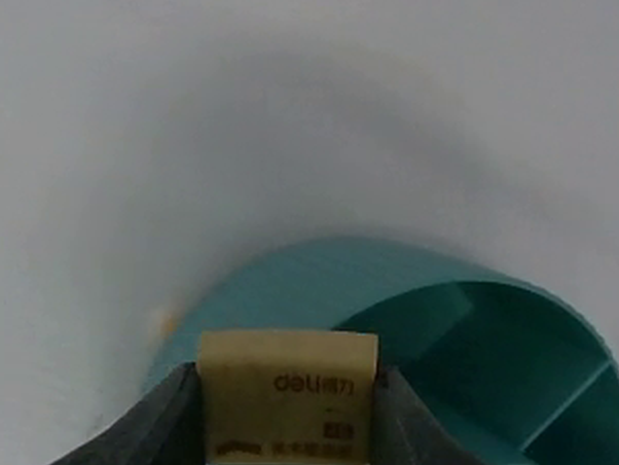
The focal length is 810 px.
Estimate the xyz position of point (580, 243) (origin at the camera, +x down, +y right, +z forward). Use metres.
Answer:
(0.005, 0.119, 0.351)

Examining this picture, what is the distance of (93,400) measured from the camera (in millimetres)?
272

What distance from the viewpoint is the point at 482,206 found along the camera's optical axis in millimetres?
326

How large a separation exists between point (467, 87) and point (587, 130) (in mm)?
64

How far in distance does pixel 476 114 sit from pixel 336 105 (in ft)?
0.200

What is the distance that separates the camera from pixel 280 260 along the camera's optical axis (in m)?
0.272

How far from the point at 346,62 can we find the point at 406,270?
98 mm

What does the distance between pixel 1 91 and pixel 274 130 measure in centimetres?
8.9

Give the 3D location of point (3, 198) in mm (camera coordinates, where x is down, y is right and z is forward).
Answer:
(-10, -94, 250)

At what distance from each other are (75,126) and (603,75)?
216mm

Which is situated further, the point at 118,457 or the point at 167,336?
the point at 167,336

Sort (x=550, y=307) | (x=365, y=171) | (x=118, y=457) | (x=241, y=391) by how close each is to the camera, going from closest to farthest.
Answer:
(x=118, y=457) < (x=241, y=391) < (x=550, y=307) < (x=365, y=171)

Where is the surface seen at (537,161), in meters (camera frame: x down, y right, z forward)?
(-0.029, 0.094, 0.333)

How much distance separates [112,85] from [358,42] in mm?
89

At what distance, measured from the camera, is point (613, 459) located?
0.258 metres

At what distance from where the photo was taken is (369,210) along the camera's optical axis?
0.997 feet

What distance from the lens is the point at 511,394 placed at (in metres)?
0.249

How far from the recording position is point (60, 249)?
0.259 metres

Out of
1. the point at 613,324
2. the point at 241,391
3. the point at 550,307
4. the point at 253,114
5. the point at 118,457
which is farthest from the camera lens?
the point at 613,324

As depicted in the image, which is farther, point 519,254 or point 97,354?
point 519,254

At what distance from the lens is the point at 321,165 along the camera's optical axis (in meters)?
0.293

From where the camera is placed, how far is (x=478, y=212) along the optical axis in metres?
0.326
